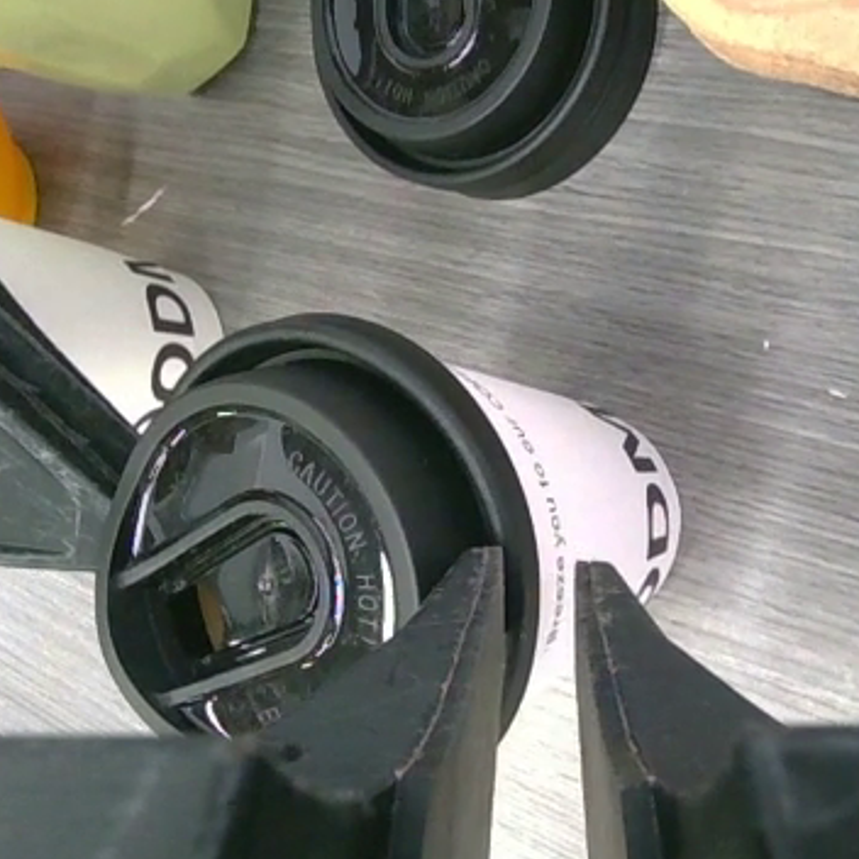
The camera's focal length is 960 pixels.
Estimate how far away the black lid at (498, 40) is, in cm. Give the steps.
Real size ~ 8.8 cm
Edge pixels: (316, 40), (655, 40)
Size in the image = 655 - 316 = 339 px
Depth = focal length * real size / size in the image = 960 * 8.8 / 339 = 24.9 cm
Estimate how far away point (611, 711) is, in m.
0.088
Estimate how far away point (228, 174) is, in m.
0.325
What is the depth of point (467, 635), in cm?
10.9
